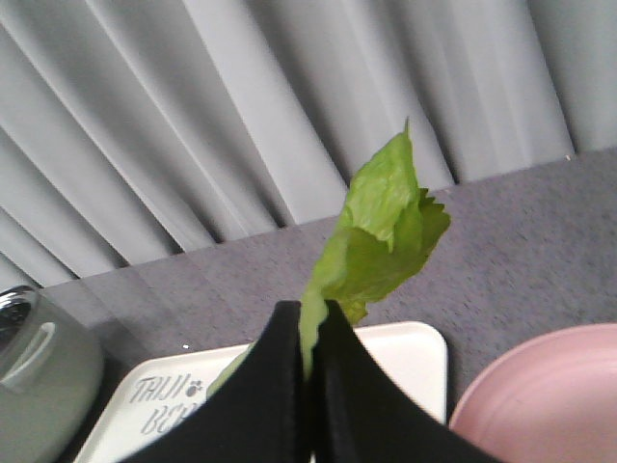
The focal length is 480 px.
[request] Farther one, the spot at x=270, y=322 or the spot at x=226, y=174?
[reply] The spot at x=226, y=174
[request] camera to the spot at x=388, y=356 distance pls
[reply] 42.2 centimetres
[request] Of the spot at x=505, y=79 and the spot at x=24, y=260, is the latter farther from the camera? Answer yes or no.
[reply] Yes
